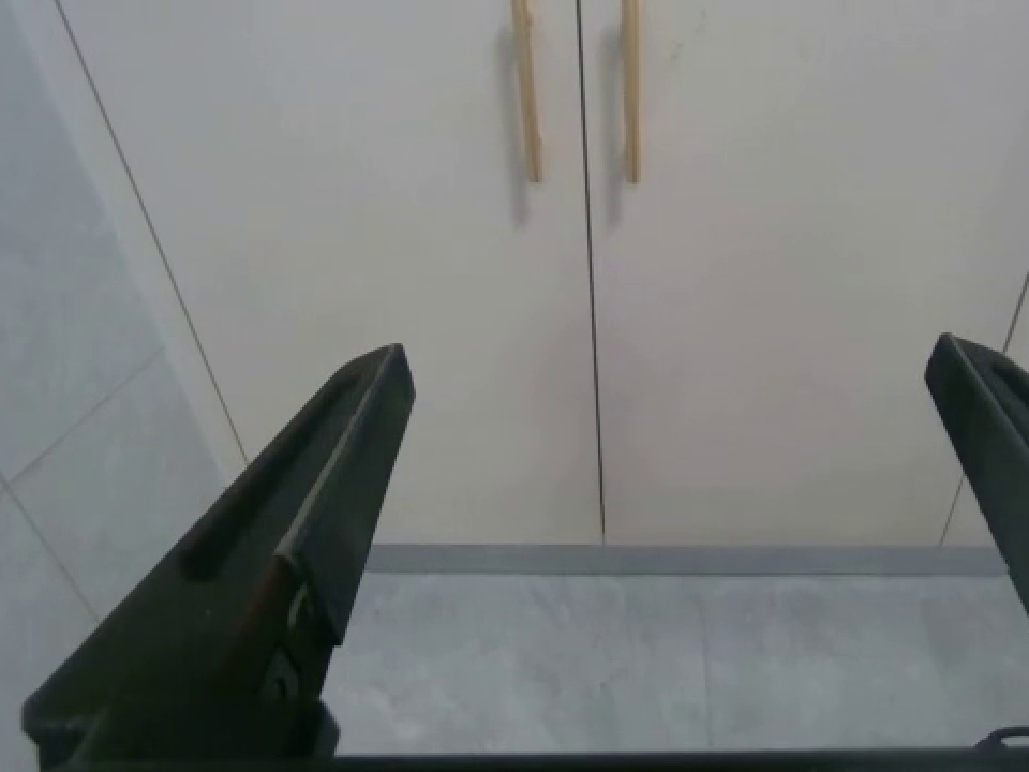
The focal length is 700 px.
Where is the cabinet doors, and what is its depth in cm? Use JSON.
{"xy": [582, 258], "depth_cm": 64.8}
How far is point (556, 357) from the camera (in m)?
0.71
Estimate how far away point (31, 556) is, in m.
0.55
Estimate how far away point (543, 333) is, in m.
0.69
